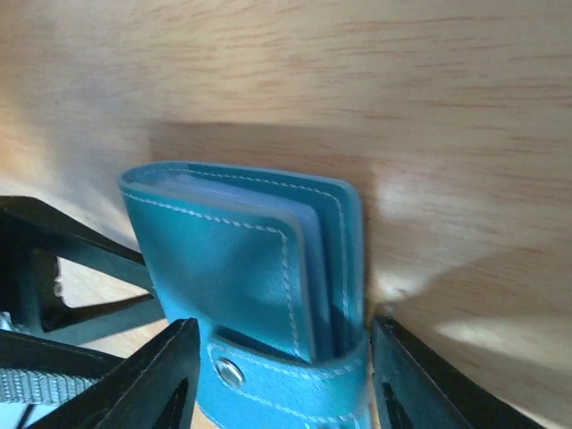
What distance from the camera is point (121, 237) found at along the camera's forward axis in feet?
0.557

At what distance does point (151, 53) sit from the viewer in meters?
0.102

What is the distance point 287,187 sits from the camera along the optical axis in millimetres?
83

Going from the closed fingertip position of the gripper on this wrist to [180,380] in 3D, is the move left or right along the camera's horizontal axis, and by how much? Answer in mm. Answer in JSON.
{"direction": "left", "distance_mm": 24}

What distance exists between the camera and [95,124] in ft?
0.455

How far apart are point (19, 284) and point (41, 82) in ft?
0.282

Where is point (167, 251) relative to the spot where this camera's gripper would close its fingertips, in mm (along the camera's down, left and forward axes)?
(-23, 33, 4)

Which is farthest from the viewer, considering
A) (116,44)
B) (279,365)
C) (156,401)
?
(116,44)

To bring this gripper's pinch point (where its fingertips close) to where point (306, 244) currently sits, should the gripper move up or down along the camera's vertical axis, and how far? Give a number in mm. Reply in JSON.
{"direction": "up", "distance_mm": 27}

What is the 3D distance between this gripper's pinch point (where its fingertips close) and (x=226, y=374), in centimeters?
2.3

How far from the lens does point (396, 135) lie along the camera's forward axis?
0.070 m

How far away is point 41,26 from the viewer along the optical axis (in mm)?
131

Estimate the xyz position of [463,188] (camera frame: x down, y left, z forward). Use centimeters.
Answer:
(-0.5, -3.4, 6.7)

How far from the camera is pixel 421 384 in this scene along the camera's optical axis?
62 mm

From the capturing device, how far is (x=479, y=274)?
0.072 metres

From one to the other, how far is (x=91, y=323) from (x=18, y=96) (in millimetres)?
117

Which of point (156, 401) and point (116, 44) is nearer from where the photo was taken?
point (156, 401)

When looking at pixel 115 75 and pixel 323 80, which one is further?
pixel 115 75

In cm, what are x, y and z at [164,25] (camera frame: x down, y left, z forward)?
(-5.0, 3.2, 9.4)

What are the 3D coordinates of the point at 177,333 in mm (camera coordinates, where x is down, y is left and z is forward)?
(28, 24, 80)

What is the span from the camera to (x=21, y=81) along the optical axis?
162mm

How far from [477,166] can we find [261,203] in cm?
4.6

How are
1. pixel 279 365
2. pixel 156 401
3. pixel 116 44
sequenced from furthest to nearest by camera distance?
pixel 116 44 > pixel 279 365 > pixel 156 401

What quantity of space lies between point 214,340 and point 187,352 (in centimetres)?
1.7

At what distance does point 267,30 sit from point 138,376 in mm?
74

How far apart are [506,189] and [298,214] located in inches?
1.56

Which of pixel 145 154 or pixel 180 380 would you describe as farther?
pixel 145 154
